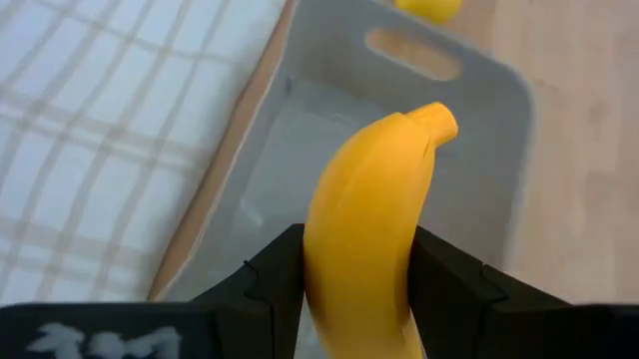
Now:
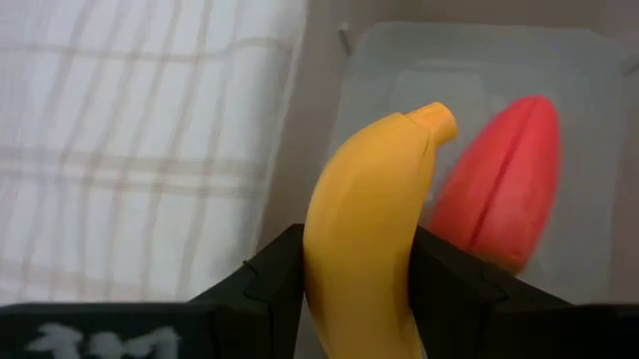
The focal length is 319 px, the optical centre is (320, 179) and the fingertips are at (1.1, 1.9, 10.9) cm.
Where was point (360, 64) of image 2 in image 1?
[294, 105]
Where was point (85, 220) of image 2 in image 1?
[8, 160]
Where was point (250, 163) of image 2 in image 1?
[199, 150]
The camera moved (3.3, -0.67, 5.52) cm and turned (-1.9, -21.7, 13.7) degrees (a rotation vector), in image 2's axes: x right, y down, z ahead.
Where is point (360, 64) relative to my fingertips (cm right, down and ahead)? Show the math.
In image 1: (294, 105)
Lens distortion: small
Corrected for the turn = (294, 105) rotated by (1.9, 21.7, -13.7) degrees = (398, 85)
Disparity in x = 398 − 360 = 38 px
Pixels from centre = 398 − 320 = 78 px
Depth = (focal length × move right − pixels from centre × move ahead) ÷ disparity = (319 × 3.3 − 78 × 5.52) ÷ 38 = (1052.7 − 430.56) ÷ 38 = 622.14 ÷ 38 = 16.4 cm
Right of the camera = (x − centre x) × depth ÷ focal length = (360 − 320) × 16.4 ÷ 319 = 2.1 cm
Down from the camera = (y − centre y) × depth ÷ focal length = (64 − 179) × 16.4 ÷ 319 = -5.9 cm
From the fingertips = (right, down, depth) − fingertips = (2.1, -5.9, 16.4) − (1.1, 1.9, 10.9) = (1.0, -7.8, 5.5) cm
Would closing now pinch that exact spot? no
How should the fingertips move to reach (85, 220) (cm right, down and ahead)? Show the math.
In image 1: (8, 160)
Lens distortion: small
Corrected for the turn = (8, 160) rotated by (1.9, 21.7, -13.7) degrees = (188, 200)
Disparity in x = 188 − 85 = 103 px
Pixels from centre = 188 − 320 = -132 px
Depth = (focal length × move right − pixels from centre × move ahead) ÷ disparity = (319 × 3.3 − (-132) × 5.52) ÷ 103 = (1052.7 − (-728.64)) ÷ 103 = 1781.34 ÷ 103 = 17.3 cm
Right of the camera ≈ -12.9 cm
Down from the camera ≈ 2.3 cm
From the fingertips = (right, down, depth) − fingertips = (-12.9, 2.3, 17.3) − (1.1, 1.9, 10.9) = (-14.0, 0.4, 6.4) cm
Would closing now pinch that exact spot? no
